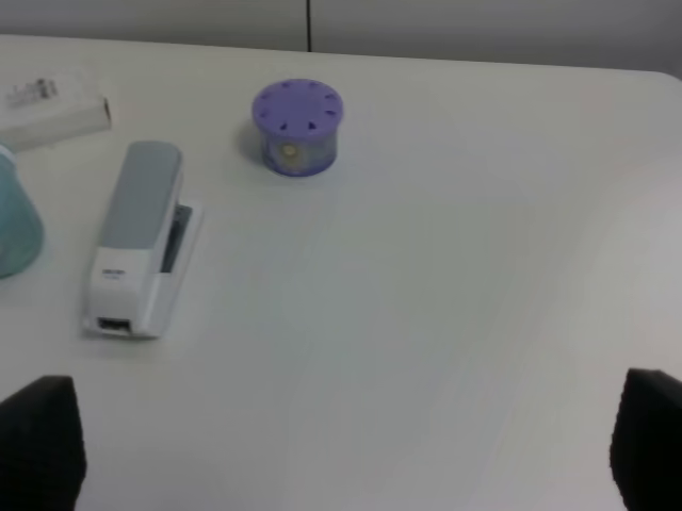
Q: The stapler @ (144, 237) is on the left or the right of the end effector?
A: left
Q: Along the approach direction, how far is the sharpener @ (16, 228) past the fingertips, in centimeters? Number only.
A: 34.1
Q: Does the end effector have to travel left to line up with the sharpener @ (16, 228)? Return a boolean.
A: True
